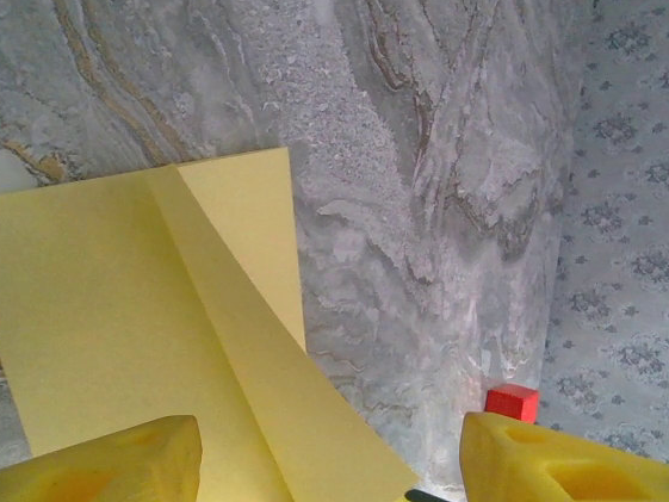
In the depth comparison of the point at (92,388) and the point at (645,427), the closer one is the point at (92,388).
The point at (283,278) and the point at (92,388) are 7.7 centimetres apart.
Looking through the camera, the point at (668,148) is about 57.0 centimetres away.
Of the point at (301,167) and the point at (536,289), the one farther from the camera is the point at (536,289).
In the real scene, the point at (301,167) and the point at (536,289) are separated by 39.5 centimetres, point to point.
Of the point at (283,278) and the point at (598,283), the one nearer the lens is the point at (283,278).
